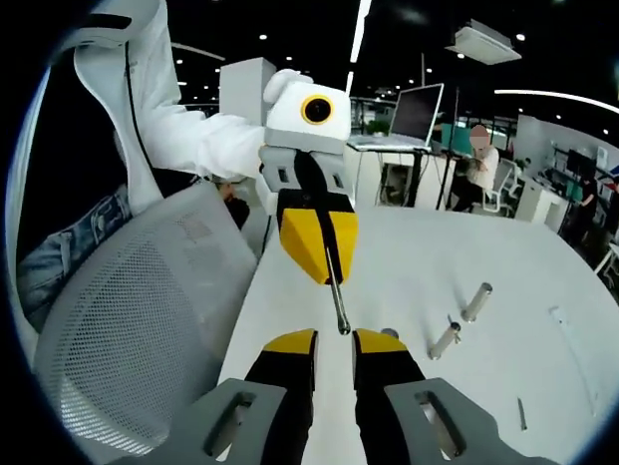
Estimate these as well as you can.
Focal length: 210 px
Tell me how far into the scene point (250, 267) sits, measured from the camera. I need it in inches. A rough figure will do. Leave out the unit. 14
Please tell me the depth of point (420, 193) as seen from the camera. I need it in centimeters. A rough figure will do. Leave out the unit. 194
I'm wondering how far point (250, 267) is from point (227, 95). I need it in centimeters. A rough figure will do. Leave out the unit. 473
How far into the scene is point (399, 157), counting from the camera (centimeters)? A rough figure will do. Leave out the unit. 172
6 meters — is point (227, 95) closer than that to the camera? yes
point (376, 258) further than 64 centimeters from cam no
